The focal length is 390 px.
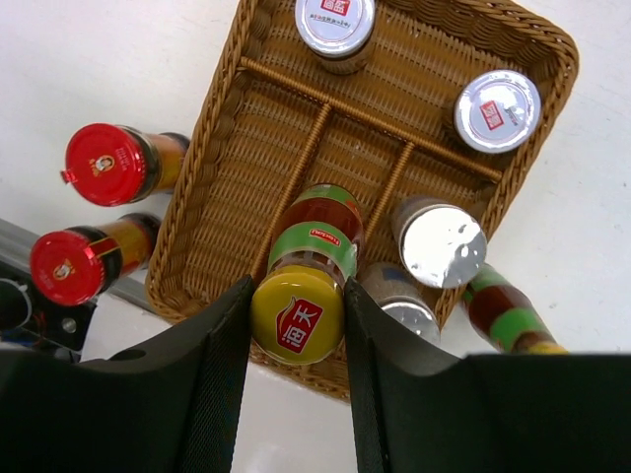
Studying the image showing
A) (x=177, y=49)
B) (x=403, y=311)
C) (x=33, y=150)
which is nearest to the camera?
(x=403, y=311)

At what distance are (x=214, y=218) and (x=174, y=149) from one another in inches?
3.71

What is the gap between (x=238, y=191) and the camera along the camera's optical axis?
0.43m

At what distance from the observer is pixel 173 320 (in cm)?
40.7

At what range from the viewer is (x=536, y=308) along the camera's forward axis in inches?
16.74

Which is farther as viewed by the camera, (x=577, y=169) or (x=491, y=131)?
(x=577, y=169)

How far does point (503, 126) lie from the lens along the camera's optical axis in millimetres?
296

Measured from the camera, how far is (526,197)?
403mm

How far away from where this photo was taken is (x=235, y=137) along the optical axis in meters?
0.42

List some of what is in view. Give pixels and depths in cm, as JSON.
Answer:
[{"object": "green-labelled sauce bottle", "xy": [297, 313], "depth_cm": 12.5}]

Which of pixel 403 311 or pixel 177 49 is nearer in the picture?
pixel 403 311

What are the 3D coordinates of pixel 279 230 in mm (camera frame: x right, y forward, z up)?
(-18, 191, 6)

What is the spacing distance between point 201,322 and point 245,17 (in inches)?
13.08

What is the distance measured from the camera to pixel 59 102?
1.428 ft

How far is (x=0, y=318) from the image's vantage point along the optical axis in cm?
43.7

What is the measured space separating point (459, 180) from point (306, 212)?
0.26 meters

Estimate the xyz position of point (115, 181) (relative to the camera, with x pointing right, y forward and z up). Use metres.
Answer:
(-0.159, 0.305, 0.048)

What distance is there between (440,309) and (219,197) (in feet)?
0.86
